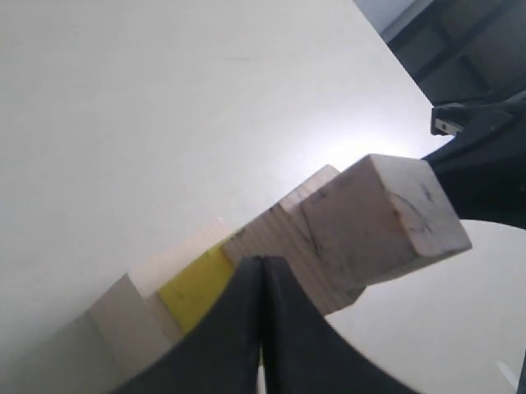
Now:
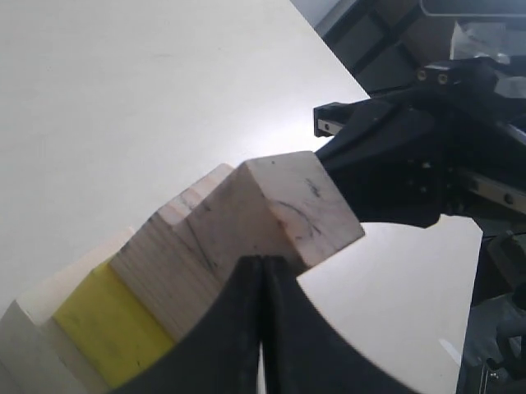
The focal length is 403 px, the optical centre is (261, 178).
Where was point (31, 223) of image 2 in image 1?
[126, 208]
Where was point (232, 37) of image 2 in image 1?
[302, 43]
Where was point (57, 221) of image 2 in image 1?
[147, 207]
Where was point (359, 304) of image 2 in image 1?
[418, 316]
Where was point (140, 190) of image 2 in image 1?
[217, 185]
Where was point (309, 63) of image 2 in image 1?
[375, 71]
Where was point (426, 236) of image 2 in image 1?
[488, 255]
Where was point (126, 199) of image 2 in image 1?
[204, 192]
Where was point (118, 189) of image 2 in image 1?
[198, 182]
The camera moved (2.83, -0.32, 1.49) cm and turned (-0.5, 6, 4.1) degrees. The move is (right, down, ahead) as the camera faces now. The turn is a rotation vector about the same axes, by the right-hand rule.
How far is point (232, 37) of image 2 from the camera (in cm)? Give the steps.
Match in image 1: (302, 43)
Lens distortion: small
With the camera's turn undone = (302, 43) rotated by (0.5, -6, -4.1) degrees = (250, 39)
Shift in x = 250 - 232 = 18 px
Pixels from centre = 250 - 261 = -11 px
Depth = (focal length · move right - pixels from centre · move ahead) / shift = (403 · 2.83 - (-11) · 1.49) / 18 = (1140.49 - (-16.39)) / 18 = 1156.88 / 18 = 64.3 cm
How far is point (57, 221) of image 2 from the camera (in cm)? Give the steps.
Match in image 1: (147, 207)
Lens distortion: small
With the camera's turn undone = (147, 207) rotated by (0.5, -6, -4.1) degrees = (102, 214)
Shift in x = 102 - 57 = 45 px
Pixels from centre = 102 - 261 = -159 px
Depth = (focal length · move right - pixels from centre · move ahead) / shift = (403 · 2.83 - (-159) · 1.49) / 45 = (1140.49 - (-236.91)) / 45 = 1377.4 / 45 = 30.6 cm
